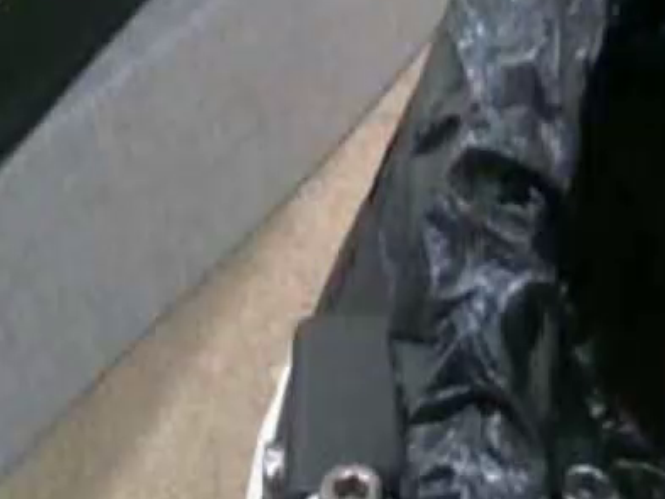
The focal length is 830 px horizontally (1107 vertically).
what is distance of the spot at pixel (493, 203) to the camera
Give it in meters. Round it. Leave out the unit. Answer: 0.12
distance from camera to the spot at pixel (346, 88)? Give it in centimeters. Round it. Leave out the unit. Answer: 72
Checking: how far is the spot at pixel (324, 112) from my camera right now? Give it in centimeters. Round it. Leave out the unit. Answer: 71
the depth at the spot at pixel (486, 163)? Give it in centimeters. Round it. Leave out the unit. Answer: 12
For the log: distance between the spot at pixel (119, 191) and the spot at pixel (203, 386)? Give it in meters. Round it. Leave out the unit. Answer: 0.13
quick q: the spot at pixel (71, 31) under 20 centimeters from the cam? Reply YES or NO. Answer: NO
